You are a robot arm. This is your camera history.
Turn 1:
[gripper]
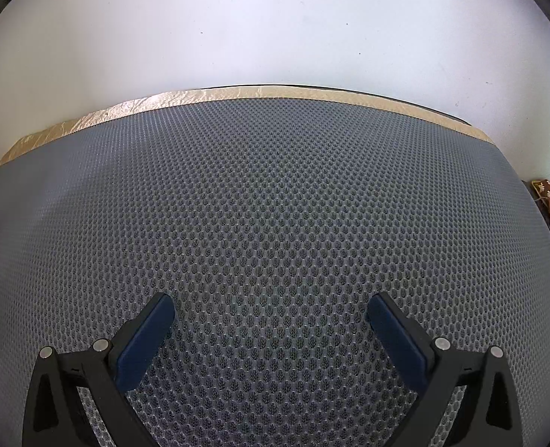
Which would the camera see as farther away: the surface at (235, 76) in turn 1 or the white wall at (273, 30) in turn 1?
the surface at (235, 76) in turn 1
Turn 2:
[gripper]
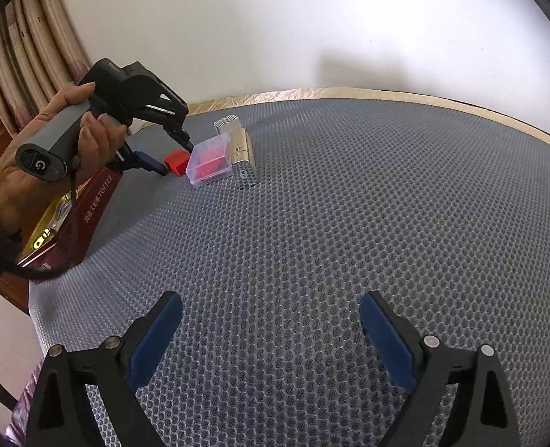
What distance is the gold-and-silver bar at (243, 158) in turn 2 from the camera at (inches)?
8.1 inches
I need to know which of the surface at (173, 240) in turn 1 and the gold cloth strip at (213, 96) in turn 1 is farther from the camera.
the gold cloth strip at (213, 96) in turn 1
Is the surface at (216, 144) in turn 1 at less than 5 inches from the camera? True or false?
false
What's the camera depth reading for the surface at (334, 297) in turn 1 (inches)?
4.3 inches
